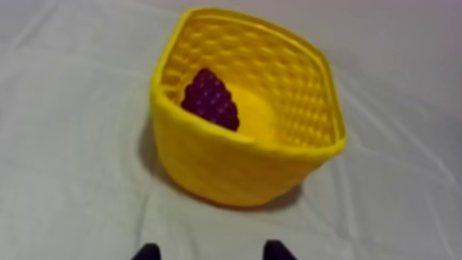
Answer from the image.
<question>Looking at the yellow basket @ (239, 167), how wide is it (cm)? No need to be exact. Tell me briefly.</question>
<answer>The width of the yellow basket @ (239, 167) is 16 centimeters.</answer>
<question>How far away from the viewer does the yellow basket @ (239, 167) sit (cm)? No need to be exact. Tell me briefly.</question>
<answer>The yellow basket @ (239, 167) lies at roughly 29 centimeters from the camera.</answer>
